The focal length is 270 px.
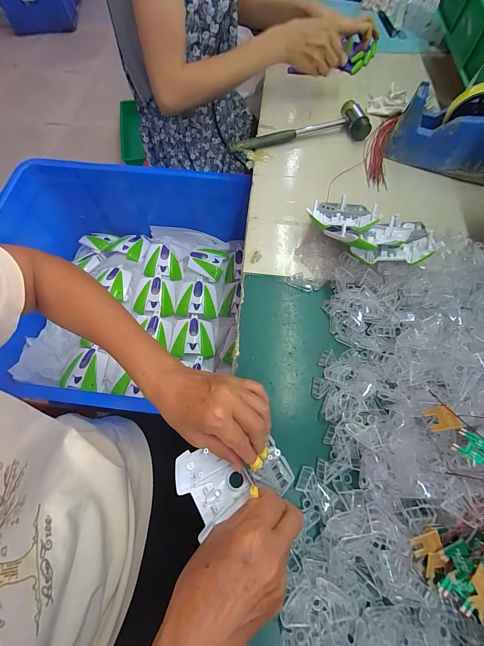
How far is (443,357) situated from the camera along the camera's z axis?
0.298 meters

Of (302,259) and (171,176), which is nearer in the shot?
(302,259)

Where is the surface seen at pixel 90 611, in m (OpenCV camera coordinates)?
(-0.165, 0.313, 0.290)

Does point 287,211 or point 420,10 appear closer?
point 287,211

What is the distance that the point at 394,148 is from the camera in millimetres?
478

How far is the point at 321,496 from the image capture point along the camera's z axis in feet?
0.915

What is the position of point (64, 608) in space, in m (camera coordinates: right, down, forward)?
(-0.179, 0.288, 0.269)

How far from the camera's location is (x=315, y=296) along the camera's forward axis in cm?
39.1

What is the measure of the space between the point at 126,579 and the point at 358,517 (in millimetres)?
311

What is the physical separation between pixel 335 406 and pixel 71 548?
12.89 inches

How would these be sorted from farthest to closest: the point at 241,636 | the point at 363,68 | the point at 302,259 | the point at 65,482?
the point at 363,68, the point at 302,259, the point at 65,482, the point at 241,636

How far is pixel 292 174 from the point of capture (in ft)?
1.596

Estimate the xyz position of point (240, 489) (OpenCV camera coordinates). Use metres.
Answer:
(-0.001, 0.180, 0.288)

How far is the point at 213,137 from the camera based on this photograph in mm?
631

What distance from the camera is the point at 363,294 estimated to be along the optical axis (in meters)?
0.360

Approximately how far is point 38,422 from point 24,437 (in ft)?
0.124

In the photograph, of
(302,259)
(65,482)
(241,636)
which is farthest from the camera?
(302,259)

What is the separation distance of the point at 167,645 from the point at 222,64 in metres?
0.737

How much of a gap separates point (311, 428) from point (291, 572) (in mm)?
133

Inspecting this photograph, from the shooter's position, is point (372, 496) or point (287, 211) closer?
point (372, 496)

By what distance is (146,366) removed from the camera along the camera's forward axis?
28.4 centimetres

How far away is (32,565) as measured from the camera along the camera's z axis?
244 millimetres

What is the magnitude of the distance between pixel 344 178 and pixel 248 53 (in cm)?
27.2
